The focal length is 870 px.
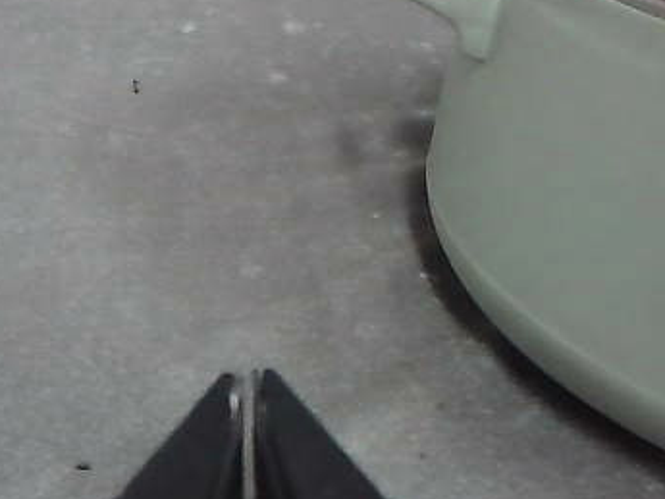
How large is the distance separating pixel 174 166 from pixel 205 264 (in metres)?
0.075

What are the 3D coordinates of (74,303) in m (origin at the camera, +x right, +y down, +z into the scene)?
(-0.094, 0.020, 0.316)

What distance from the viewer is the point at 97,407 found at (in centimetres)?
27.7

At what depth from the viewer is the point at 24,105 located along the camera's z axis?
434 mm

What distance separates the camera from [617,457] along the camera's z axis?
0.928 feet

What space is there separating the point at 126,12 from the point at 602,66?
38.9 centimetres

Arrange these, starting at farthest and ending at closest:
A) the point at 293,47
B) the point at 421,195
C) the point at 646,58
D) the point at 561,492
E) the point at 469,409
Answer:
the point at 293,47, the point at 421,195, the point at 469,409, the point at 561,492, the point at 646,58

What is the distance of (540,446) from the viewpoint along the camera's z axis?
0.283 m

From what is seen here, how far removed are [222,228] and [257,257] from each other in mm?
24

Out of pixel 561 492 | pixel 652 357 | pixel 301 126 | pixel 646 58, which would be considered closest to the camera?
pixel 646 58

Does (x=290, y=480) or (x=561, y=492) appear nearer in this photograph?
(x=290, y=480)

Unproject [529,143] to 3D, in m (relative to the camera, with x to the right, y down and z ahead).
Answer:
(0.057, -0.031, 0.260)

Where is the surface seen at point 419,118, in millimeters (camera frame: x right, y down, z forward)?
(45, -68, 454)

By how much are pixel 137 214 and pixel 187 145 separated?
0.203ft

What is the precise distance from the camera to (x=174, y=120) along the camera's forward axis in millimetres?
433

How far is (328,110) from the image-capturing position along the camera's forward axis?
1.488 ft

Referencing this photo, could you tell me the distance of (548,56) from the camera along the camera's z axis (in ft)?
0.803

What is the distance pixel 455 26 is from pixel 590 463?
140mm

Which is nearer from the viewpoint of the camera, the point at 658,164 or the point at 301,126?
the point at 658,164

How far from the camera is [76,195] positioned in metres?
0.372

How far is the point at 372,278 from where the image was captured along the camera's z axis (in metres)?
0.344

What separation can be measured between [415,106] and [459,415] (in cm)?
21.7

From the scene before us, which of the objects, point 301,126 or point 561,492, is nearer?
point 561,492
